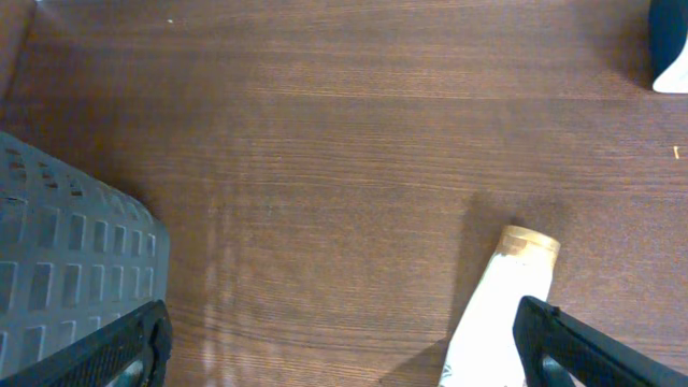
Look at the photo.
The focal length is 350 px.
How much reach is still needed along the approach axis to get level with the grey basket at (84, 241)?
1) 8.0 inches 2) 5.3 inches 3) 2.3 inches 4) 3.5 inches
2
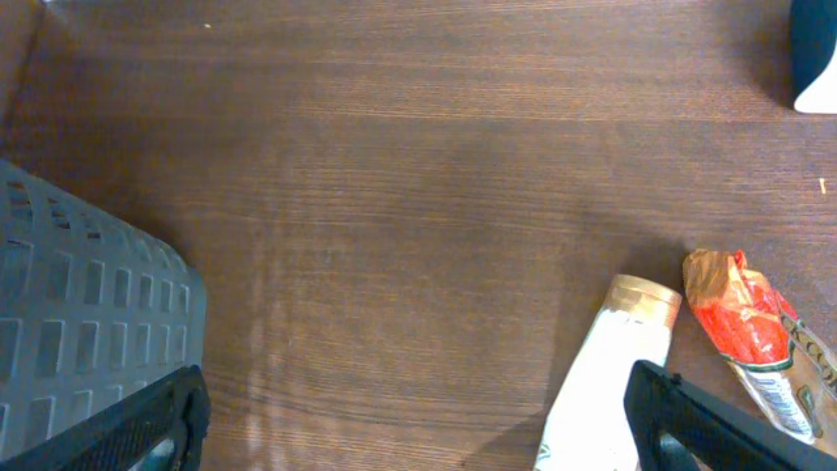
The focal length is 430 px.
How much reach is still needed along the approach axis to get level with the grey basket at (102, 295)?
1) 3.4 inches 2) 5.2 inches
2
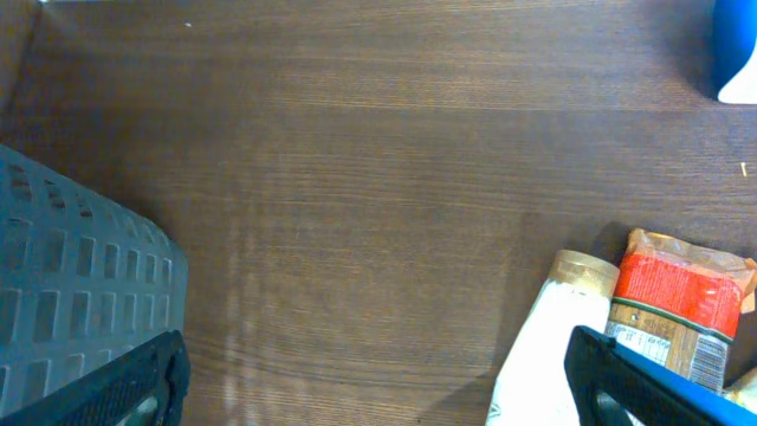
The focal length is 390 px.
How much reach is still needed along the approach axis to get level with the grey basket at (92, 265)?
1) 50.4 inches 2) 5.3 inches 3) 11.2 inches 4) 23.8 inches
2
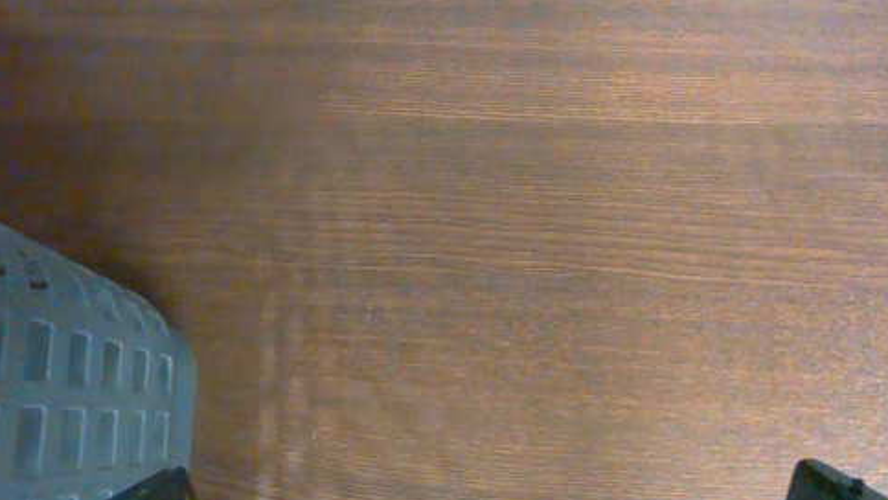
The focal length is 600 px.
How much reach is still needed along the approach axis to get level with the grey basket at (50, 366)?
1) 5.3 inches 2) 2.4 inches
1
